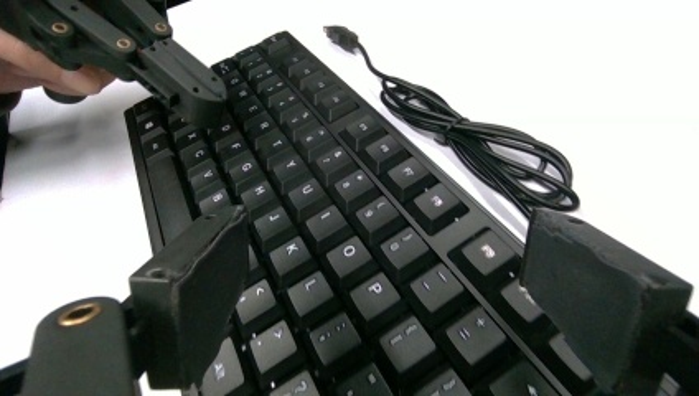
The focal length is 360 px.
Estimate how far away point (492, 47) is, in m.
0.238
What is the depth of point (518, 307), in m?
0.112
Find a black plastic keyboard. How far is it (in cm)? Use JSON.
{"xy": [386, 309], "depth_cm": 12.1}
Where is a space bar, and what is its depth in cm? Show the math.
Pixel: (165, 185)
Opposite edges: (156, 203), (183, 195)
Apparent size = √((183 - 156)² + (203 - 195)²) = 28 px
True size ≈ 1.5 cm
Distance = focal length · true size / apparent size = 360 · 1.5 / 28 = 19.3 cm
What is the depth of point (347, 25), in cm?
29.1
